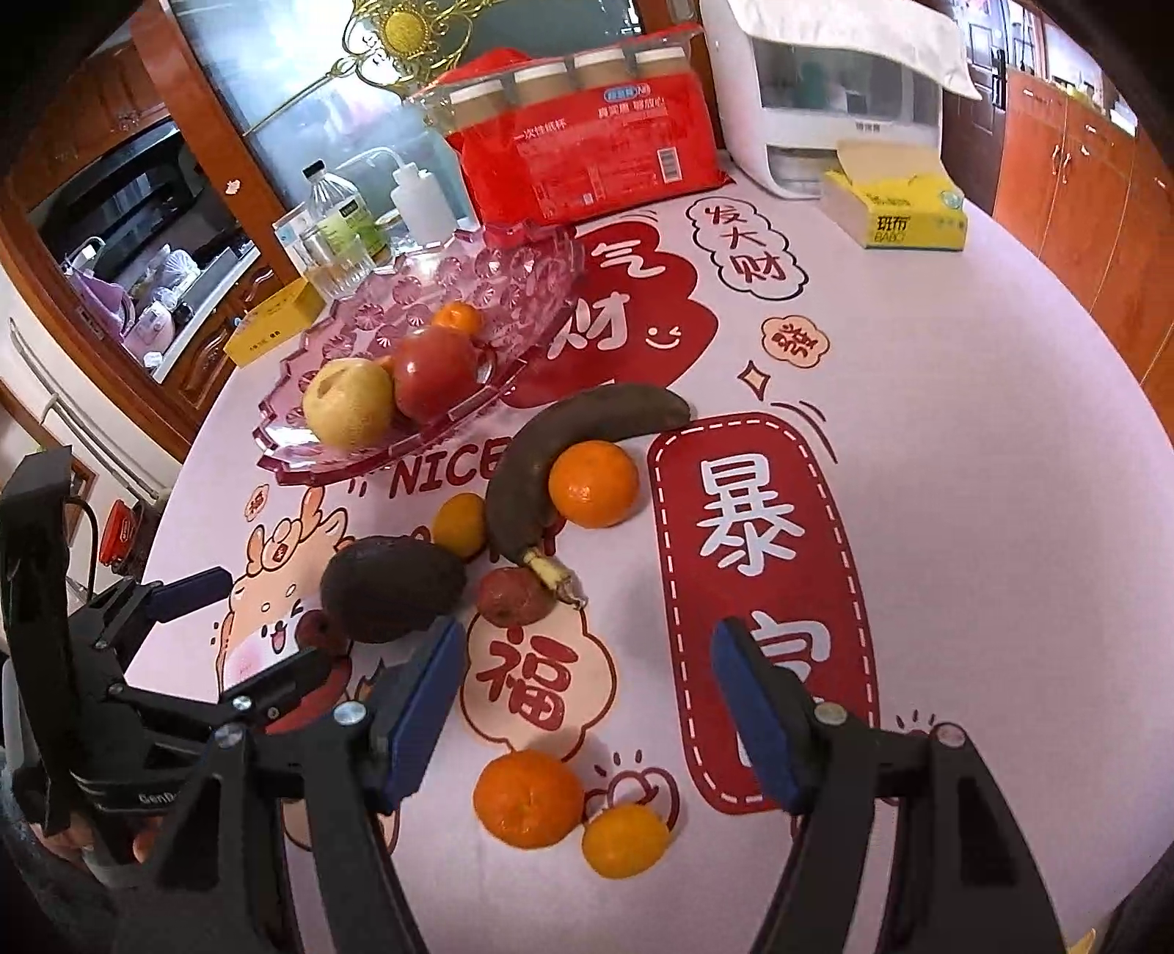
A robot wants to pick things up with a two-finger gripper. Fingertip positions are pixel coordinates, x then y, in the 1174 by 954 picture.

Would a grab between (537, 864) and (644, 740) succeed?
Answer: No

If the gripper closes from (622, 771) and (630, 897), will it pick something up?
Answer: Yes

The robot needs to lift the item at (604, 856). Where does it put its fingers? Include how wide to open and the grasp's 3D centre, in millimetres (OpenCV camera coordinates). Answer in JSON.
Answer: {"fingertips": [[614, 780], [643, 889]], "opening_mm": 55, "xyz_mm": [17, 140, 151]}

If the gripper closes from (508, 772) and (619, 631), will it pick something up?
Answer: No

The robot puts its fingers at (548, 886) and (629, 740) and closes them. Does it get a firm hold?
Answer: No

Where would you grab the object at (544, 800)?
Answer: [[518, 732], [568, 860]]

